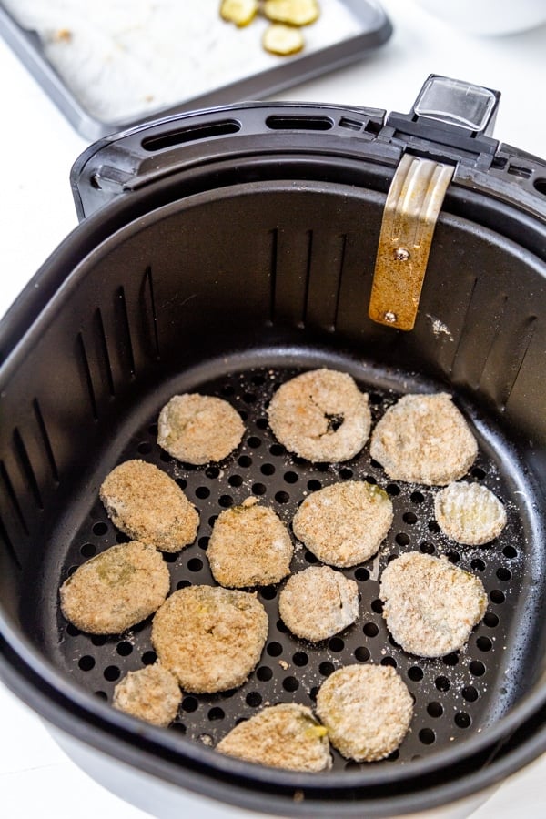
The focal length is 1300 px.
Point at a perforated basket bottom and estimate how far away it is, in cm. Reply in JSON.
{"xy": [367, 640], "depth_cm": 54.8}
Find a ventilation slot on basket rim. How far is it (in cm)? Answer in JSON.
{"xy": [190, 135], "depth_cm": 56.0}
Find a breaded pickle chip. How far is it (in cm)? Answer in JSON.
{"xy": [209, 637], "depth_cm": 53.3}
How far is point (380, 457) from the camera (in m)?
0.593
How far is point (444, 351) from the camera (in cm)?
60.4
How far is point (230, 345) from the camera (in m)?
0.625
